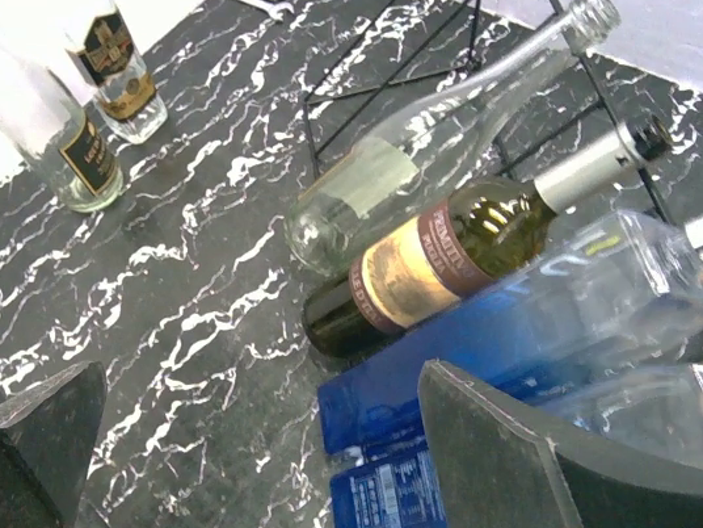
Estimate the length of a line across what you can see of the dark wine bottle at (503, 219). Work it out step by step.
Actual size ≈ 29.0 cm
Edges: (305, 333), (664, 127)
Apparent size = √((664 − 305)² + (333 − 127)²) = 414 px
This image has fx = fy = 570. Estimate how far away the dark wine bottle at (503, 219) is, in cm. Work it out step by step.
Depth = focal length × actual size ÷ apparent size = 570 × 29.0 ÷ 414 = 39.9 cm
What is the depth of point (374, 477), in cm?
39.9
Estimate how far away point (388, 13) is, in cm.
71.7
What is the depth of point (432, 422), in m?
0.137
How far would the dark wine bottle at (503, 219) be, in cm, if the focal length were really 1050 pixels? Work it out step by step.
Depth = focal length × actual size ÷ apparent size = 1050 × 29.0 ÷ 414 = 73.6 cm
